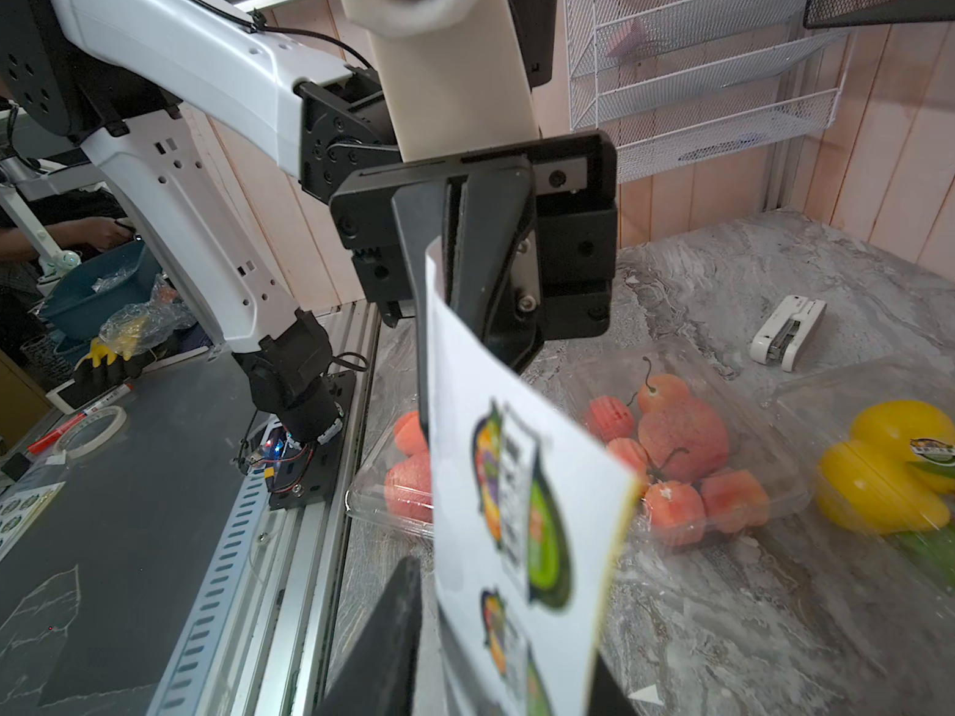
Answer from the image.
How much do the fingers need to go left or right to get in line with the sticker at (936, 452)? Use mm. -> right by 296 millimeters
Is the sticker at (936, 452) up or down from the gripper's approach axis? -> down
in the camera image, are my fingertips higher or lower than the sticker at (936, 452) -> lower
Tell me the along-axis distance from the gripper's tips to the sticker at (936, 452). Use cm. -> roughly 14.7 centimeters
